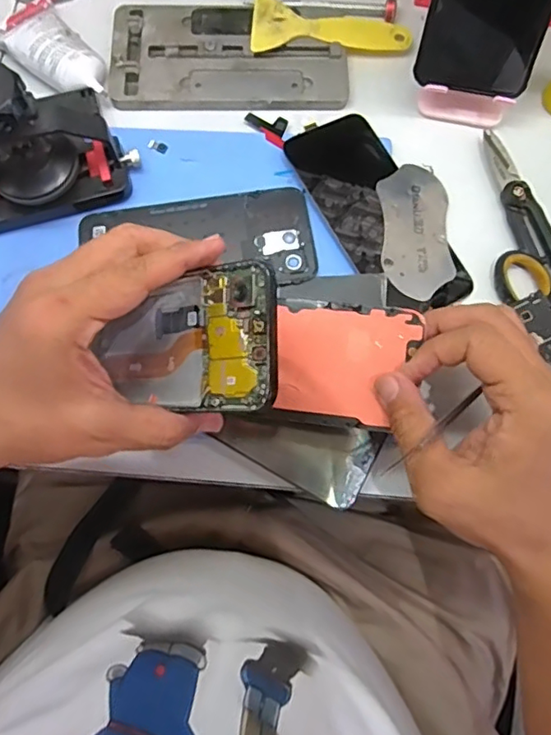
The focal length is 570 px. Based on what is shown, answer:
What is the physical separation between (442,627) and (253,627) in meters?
0.228

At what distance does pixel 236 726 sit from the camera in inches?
12.23

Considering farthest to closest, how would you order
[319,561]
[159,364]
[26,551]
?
[26,551] → [319,561] → [159,364]

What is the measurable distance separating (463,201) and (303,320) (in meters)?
0.164

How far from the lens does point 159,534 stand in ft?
1.566

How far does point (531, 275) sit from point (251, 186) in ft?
0.674

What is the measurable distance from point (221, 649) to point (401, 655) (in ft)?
0.608

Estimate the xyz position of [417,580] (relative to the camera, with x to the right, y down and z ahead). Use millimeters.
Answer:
(124, 181, 521)

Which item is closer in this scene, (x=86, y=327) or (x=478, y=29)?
(x=86, y=327)

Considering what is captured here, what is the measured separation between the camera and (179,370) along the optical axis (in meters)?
0.308

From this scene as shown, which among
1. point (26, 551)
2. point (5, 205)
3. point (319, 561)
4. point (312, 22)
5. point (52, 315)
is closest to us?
point (52, 315)

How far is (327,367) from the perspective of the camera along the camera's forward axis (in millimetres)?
332

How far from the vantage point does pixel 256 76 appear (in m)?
0.407

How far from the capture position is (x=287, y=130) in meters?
0.403

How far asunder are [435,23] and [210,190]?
0.190m

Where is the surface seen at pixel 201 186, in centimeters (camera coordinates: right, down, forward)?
(-5.3, -13.1, 39.3)

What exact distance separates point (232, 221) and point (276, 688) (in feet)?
0.918

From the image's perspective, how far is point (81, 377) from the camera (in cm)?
27.0

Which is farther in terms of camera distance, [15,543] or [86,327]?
[15,543]

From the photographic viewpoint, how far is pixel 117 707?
0.995 ft

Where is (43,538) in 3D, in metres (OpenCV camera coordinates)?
(-0.204, 0.146, 0.527)

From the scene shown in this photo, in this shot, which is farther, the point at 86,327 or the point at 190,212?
the point at 190,212

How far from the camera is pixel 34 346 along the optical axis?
0.251 meters
